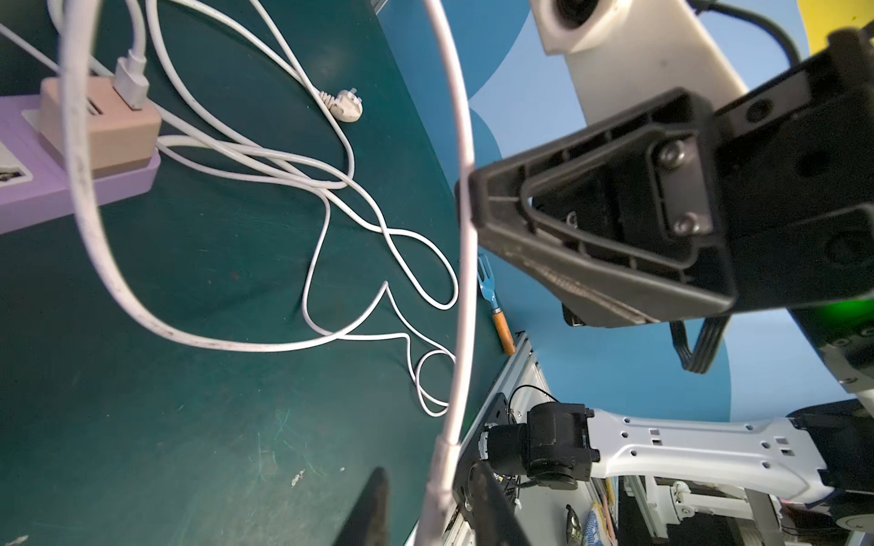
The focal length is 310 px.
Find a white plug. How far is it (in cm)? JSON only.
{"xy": [344, 105], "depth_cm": 38.6}
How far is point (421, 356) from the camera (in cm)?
39.4
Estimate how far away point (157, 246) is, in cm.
21.5
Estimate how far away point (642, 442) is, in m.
0.348
